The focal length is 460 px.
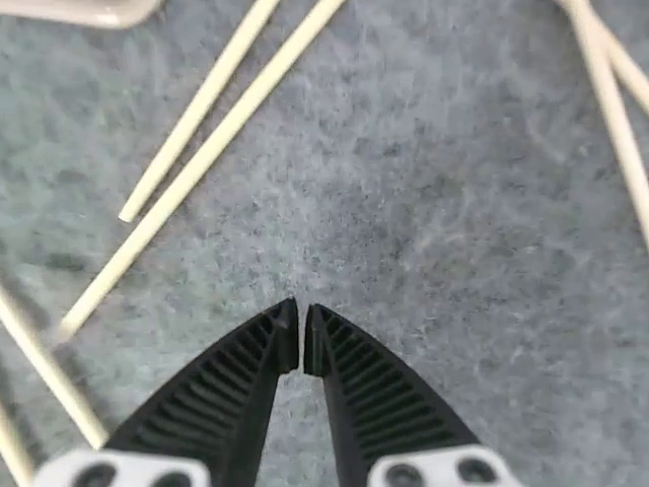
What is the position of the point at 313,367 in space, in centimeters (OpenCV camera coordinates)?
(-0.2, 3.3, 11.7)

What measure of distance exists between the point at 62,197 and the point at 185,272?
4.7 cm

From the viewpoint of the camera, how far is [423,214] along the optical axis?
156mm

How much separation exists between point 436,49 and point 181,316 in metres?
0.123

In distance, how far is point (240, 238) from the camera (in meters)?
0.157

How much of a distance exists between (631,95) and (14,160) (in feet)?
0.674

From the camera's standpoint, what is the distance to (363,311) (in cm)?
15.9

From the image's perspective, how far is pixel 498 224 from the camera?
0.157 metres

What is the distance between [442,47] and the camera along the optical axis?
0.150m

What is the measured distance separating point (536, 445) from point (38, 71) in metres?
0.213

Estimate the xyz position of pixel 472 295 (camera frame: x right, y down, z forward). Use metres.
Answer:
(0.052, 0.020, 0.159)

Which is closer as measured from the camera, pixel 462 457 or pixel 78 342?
pixel 462 457

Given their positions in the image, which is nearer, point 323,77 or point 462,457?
point 462,457

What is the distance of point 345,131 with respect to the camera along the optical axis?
154 millimetres

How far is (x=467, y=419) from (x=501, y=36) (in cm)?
13.0

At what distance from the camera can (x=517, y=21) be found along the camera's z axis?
15.0 centimetres

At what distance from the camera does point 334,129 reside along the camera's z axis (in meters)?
0.153

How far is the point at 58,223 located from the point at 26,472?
0.090 m

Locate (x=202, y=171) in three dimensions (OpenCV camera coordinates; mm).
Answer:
(-38, -22, 150)

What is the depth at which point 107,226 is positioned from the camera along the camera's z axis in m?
0.156
